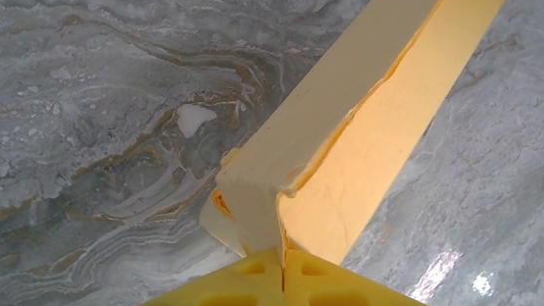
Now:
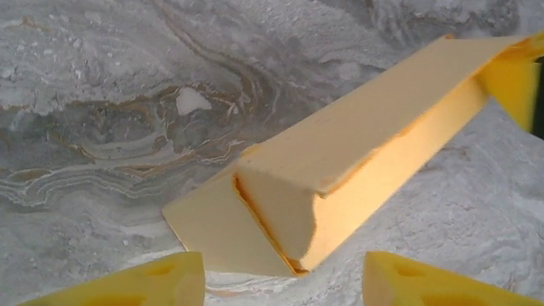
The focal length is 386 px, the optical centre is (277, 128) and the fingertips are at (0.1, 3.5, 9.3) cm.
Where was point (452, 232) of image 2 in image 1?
[526, 139]
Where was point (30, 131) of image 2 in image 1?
[50, 219]
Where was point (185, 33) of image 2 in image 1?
[159, 47]
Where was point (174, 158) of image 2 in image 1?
[199, 185]
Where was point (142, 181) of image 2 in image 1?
[177, 222]
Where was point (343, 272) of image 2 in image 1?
[417, 229]
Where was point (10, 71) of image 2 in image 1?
[5, 167]
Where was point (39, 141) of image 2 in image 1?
[63, 225]
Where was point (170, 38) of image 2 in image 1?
[145, 60]
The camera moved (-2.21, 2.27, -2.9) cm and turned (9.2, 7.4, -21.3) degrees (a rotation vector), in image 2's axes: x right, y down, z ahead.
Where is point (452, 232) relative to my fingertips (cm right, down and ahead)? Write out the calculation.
Match in image 1: (526, 139)
Lens distortion: small
Without the rotation = (526, 139) rotated by (-9.2, -7.4, 21.3) degrees = (438, 276)
Shift in y = 276 − 232 = 44 px
Pixels from centre = 276 − 128 = 148 px
Depth = (focal length × move down − pixels from centre × move ahead) ÷ shift = (386 × 2.27 − 148 × (-2.9)) ÷ 44 = (876.22 − (-429.2)) ÷ 44 = 1305.42 ÷ 44 = 29.7 cm
Right of the camera ≈ 13.6 cm
Down from the camera ≈ 8.2 cm
From the fingertips = (right, down, depth) − fingertips = (13.6, 8.2, 29.7) − (0.1, 3.5, 9.3) = (13.5, 4.7, 20.4) cm
Would closing now pinch that exact spot? no
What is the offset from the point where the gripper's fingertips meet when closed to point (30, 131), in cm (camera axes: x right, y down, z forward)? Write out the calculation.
Match in image 1: (50, 219)
Lens distortion: small
Without the rotation = (50, 219) rotated by (-9.2, -7.4, 21.3) degrees = (-65, 185)
Shift in x = -65 − 30 = -95 px
Pixels from centre = -65 − 277 = -342 px
Depth = (focal length × move right − pixels from centre × move ahead) ÷ shift = (386 × (-2.21) − (-342) × (-2.9)) ÷ (-95) = (-853.06 − 991.8) ÷ (-95) = -1844.86 ÷ (-95) = 19.4 cm
Right of the camera = (x − centre x) × depth ÷ focal length = (30 − 277) × 19.4 ÷ 386 = -12.4 cm
Down from the camera = (y − centre y) × depth ÷ focal length = (131 − 128) × 19.4 ÷ 386 = 0.2 cm
From the fingertips = (right, down, depth) − fingertips = (-12.4, 0.2, 19.4) − (0.1, 3.5, 9.3) = (-12.5, -3.3, 10.1) cm
Would closing now pinch that exact spot? no
